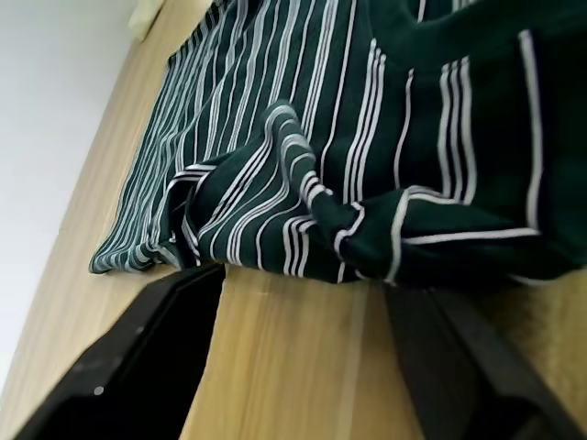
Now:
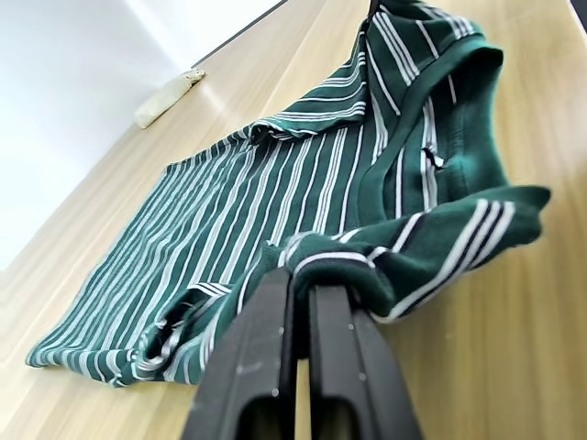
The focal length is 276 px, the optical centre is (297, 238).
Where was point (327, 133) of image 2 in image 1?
out of view
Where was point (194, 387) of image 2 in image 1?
hidden
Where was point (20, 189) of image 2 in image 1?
[51, 140]
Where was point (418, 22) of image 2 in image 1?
out of view
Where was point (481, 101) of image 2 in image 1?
out of view
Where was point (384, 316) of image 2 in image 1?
on the gripper
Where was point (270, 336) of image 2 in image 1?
on the gripper
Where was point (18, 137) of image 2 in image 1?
[30, 86]
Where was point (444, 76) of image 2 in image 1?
out of view
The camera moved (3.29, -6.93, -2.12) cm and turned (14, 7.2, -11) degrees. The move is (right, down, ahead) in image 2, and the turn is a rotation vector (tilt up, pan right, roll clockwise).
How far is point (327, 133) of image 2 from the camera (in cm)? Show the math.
Same point in image 1: out of view, so can't triangulate
Depth ≈ 24.0 cm
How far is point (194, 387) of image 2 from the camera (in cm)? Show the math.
Same point in image 1: hidden, so can't triangulate
Depth ≈ 17.4 cm
